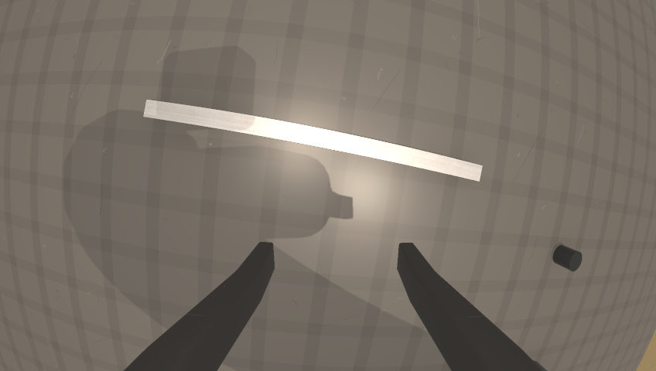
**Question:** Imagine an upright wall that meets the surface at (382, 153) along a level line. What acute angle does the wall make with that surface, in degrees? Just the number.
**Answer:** 90

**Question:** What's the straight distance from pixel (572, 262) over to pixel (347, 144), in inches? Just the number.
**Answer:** 8.1

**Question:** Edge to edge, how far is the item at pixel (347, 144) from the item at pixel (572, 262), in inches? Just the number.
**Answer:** 4.5

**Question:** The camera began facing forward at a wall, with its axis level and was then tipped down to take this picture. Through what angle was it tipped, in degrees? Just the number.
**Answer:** 81

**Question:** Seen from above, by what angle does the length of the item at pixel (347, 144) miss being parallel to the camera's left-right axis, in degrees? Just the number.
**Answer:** 11

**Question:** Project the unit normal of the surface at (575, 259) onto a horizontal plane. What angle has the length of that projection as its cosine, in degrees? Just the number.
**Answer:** 89

